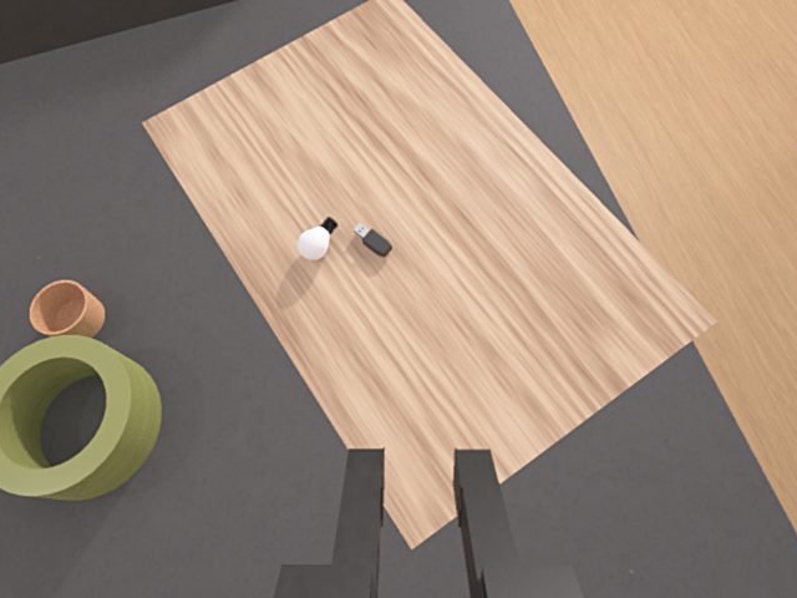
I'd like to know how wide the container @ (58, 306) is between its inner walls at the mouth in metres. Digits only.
0.041
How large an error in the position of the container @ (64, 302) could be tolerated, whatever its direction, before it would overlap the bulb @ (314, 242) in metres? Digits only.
0.164
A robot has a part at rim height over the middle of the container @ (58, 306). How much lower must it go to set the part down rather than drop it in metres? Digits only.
0.026
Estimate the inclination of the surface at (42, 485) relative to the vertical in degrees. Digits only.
90
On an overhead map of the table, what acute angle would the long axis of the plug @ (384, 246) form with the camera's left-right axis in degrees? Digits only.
41
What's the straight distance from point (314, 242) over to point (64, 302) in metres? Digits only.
0.211
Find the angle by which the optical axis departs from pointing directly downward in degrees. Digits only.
23
